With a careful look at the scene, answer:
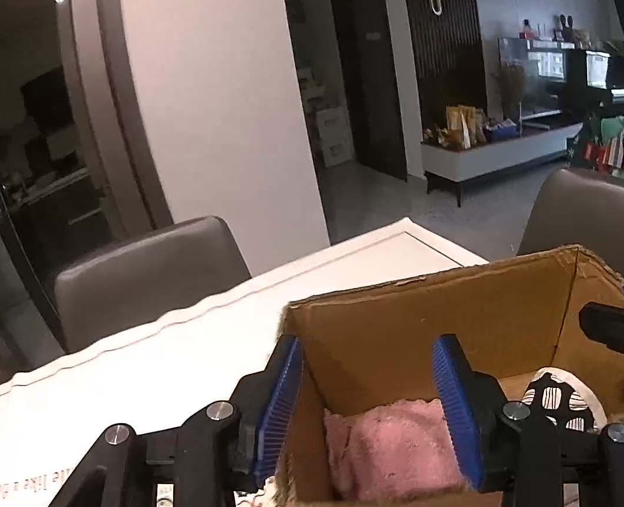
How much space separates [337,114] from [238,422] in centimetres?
356.8

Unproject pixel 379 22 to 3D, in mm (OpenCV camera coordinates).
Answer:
(457, -1791, 2350)

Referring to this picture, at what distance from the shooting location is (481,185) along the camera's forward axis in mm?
2490

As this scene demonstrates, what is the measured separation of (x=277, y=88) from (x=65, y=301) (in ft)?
3.363

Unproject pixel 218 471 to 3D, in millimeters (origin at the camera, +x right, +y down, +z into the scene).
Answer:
(-21, 45, 64)

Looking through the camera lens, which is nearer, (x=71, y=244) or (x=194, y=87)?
(x=194, y=87)

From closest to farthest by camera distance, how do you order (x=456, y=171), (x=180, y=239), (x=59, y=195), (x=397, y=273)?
(x=397, y=273) < (x=180, y=239) < (x=456, y=171) < (x=59, y=195)

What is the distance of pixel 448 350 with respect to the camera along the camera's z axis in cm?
10.2

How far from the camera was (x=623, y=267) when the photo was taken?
13.02 inches

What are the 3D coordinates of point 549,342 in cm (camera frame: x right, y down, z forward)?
(21.0, 8.2, 26.5)

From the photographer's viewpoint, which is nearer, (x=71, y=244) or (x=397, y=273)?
(x=397, y=273)

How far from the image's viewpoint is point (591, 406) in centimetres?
19.0

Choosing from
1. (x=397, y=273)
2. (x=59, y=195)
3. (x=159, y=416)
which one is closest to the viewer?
(x=159, y=416)

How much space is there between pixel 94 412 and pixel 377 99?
118.58 inches

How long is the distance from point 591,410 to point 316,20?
12.657 ft

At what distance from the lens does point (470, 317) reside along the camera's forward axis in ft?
0.812

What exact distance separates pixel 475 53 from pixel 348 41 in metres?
1.213

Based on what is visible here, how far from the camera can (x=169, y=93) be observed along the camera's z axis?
110.2 cm

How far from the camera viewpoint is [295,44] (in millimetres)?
3496

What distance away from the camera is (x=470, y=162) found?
2123mm

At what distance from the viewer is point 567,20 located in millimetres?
2326

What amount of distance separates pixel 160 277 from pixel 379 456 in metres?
0.469

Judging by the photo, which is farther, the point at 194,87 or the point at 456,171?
the point at 456,171
